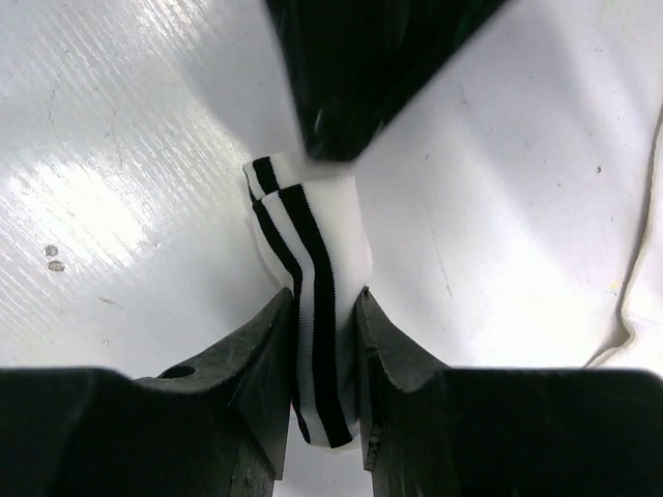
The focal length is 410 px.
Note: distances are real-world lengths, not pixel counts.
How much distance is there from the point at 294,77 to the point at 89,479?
0.077 meters

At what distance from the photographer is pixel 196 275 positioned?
14.5 cm

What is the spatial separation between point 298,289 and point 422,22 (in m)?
0.080

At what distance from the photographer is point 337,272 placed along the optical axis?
121 mm

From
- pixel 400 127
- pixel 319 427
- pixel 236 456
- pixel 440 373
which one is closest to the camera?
pixel 440 373

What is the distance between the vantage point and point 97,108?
131 millimetres

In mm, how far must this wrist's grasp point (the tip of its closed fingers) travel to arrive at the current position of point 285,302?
26

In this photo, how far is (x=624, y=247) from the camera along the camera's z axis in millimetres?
194

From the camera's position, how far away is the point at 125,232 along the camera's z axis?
0.452ft

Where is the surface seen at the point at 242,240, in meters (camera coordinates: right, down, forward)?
(-0.035, -0.002, 0.148)

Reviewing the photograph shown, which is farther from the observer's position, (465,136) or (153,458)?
(465,136)

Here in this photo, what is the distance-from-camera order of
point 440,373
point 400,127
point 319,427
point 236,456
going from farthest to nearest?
point 400,127, point 319,427, point 236,456, point 440,373

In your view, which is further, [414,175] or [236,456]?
[414,175]

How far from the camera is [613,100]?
0.600ft

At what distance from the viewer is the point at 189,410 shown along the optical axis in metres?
0.047

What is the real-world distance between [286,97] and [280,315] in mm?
80

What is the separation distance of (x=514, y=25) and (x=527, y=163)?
5.7 cm

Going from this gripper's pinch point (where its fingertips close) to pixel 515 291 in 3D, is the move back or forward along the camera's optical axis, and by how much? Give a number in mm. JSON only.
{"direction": "forward", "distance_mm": 32}

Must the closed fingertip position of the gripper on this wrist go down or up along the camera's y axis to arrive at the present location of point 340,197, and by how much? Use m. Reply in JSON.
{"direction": "up", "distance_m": 0.033}

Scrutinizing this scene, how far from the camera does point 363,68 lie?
8.1 centimetres

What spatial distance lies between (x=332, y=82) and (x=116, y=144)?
0.088 meters

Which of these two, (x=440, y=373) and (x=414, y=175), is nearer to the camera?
(x=440, y=373)

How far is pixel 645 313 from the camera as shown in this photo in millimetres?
197

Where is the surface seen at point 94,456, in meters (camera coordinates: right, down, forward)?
(-0.021, 0.018, 0.035)

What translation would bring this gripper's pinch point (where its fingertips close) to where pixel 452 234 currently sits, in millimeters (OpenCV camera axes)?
(52, -23, 21)

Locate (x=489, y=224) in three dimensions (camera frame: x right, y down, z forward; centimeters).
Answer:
(6.4, -1.0, 17.4)

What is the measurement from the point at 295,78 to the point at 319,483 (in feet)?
0.512
